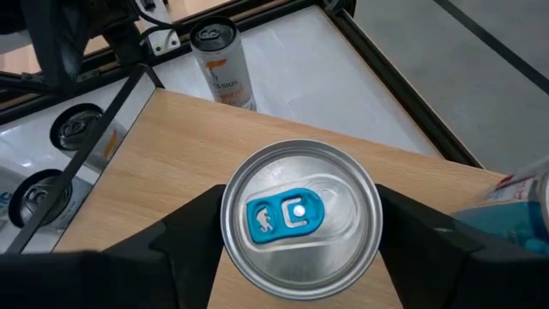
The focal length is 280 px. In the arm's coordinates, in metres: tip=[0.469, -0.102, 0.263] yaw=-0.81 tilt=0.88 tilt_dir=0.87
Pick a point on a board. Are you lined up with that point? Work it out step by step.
Board: at (171, 147)
Going straight down, the gripper lands at: (301, 201)
Error right in the picture ~ -0.120 m
Error up in the picture ~ 0.095 m
Picture right, in the arm's axes = (cos(yaw), sin(yaw)) = (cos(-0.81), sin(-0.81)) = (0.689, -0.724)
Picture up, in the arm's axes = (-sin(yaw), cos(yaw)) = (0.724, 0.689)
Move = error right * picture right + error up * picture up = -0.120 * (0.689, -0.724) + 0.095 * (0.724, 0.689) = (-0.014, 0.152) m
Target = tip + move = (0.469, -0.102) + (-0.014, 0.152) = (0.455, 0.050) m
Distance to move = sqrt((-0.014)**2 + 0.152**2) = 0.153 m
Lined up (within 0.02 m)? 0.153 >= 0.02, so no
